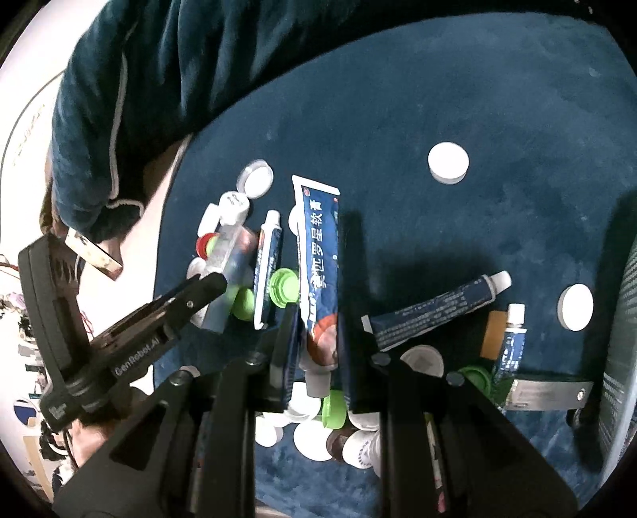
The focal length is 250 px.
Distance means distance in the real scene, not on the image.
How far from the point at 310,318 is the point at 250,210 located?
6.35 inches

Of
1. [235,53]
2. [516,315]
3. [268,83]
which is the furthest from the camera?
[268,83]

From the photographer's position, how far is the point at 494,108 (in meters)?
0.142

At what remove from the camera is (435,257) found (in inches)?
5.93

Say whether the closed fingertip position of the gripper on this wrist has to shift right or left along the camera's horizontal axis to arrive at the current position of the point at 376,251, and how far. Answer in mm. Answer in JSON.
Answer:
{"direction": "right", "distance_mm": 42}

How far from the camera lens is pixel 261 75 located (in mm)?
281

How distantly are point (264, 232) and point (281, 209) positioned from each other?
29 millimetres

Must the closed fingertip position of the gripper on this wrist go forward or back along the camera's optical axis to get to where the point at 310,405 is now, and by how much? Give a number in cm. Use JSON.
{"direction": "forward", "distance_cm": 2.6}

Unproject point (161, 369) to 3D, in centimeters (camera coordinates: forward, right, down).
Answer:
(26.5, -21.4, 15.5)

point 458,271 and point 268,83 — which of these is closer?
point 458,271

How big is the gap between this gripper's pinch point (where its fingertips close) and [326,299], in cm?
1.9

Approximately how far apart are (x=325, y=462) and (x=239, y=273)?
17.6 centimetres

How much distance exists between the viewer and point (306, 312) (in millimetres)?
116

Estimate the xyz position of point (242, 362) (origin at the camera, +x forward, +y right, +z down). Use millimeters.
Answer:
(79, -26, 37)

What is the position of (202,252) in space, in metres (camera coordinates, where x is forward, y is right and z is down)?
(0.229, -0.114, -0.005)

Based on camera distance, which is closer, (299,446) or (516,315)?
(516,315)

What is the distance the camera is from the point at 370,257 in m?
0.172

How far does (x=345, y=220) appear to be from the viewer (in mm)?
188

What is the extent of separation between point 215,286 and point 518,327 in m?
0.210

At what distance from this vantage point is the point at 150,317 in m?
0.120

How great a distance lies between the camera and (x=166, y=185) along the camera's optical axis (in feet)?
1.153

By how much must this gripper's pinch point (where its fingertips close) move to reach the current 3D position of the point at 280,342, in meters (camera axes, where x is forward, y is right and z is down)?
(-0.039, -0.015, -0.004)

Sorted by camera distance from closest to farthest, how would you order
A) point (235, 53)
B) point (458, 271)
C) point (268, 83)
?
point (458, 271) → point (235, 53) → point (268, 83)

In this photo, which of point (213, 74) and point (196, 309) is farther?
point (213, 74)

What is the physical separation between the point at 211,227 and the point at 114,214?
30.1 cm

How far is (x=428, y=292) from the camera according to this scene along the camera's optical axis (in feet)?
0.485

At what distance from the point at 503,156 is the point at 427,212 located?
82 millimetres
